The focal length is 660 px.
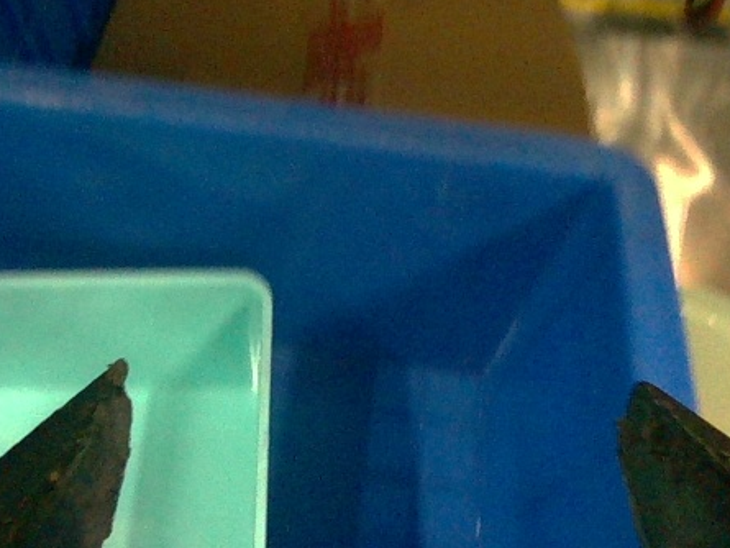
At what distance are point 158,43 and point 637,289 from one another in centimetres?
51.2

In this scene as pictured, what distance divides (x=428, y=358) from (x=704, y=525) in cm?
27.8

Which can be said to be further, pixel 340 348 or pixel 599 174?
pixel 340 348

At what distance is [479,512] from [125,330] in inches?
7.58

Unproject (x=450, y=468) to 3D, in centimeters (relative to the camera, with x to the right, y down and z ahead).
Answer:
(4.3, 9.9, 34.6)

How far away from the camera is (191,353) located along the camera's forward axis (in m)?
0.298

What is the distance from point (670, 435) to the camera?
0.295 feet

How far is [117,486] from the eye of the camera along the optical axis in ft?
0.309

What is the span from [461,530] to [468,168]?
18.9 centimetres

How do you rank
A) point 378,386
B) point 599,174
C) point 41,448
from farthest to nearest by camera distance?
point 378,386 > point 599,174 > point 41,448

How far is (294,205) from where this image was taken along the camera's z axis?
0.266 m

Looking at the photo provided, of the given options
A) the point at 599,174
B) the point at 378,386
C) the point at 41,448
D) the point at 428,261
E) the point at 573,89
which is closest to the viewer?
the point at 41,448

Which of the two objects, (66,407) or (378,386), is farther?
(378,386)

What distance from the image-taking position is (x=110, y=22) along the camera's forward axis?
23.54 inches

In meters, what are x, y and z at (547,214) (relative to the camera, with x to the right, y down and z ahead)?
(0.068, -0.023, 0.253)

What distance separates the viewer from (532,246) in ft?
0.879

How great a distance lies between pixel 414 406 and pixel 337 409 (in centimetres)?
4.1

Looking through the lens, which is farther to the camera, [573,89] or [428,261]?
[573,89]

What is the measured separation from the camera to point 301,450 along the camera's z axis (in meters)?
0.340

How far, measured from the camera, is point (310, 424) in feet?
1.138

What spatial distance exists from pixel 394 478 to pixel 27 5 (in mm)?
420

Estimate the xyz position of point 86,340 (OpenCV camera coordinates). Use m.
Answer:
(-0.126, 0.030, 0.290)

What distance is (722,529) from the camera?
82mm
